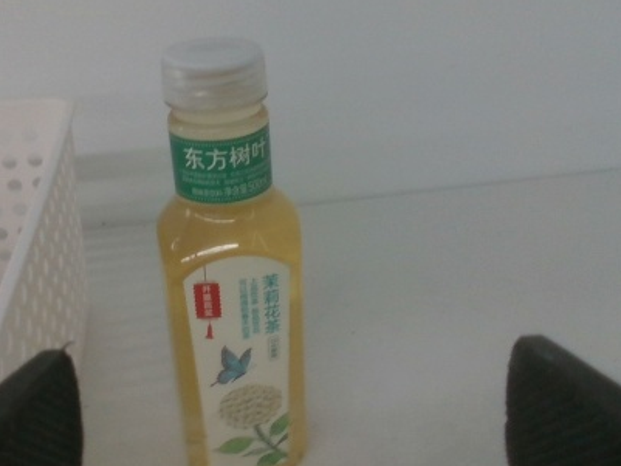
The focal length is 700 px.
The Euclidean distance from the surface at (319, 406) to the surface at (229, 36) measures 27.7 cm.
In this image, the depth of the surface at (229, 36) is roughly 51.0 cm.
From the viewpoint of this photo, the surface at (6, 109) is 41.2 cm away.
The distance between the camera and the surface at (110, 424) comes out to 37.5 cm.
Of the surface at (298, 294) and the surface at (527, 296), the lower depth value goes to the surface at (298, 294).
